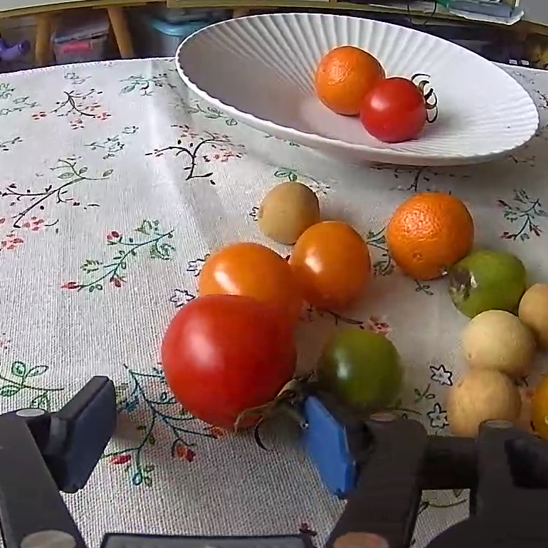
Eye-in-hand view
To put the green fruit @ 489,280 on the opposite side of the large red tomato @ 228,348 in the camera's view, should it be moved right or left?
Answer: Left
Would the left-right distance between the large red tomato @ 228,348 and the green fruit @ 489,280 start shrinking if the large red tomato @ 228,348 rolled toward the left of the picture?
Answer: No
